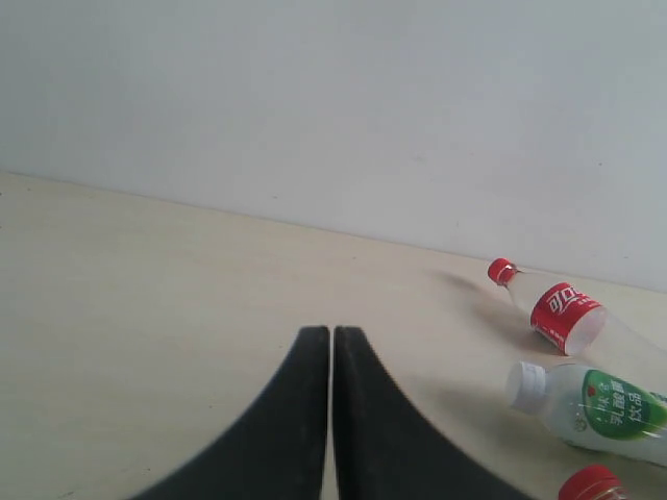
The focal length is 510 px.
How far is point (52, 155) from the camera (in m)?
0.65
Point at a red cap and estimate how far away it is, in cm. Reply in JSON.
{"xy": [501, 271], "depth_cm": 61.5}
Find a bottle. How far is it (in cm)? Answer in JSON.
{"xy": [589, 406], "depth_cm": 37.8}
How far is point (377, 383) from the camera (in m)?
0.09
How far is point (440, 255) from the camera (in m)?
0.71
